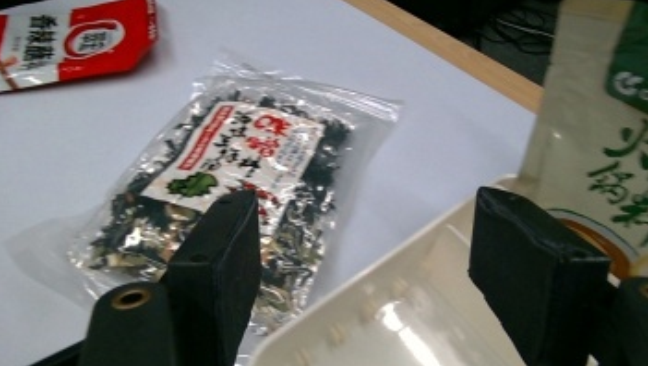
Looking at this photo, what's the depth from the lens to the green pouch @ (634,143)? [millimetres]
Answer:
202 mm
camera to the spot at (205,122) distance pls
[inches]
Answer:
13.5 in
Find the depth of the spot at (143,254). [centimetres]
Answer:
26.0 cm
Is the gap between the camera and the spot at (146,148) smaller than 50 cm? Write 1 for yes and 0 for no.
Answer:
1
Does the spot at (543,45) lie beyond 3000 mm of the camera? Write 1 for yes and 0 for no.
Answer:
0
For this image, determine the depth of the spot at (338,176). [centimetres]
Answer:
31.7 cm
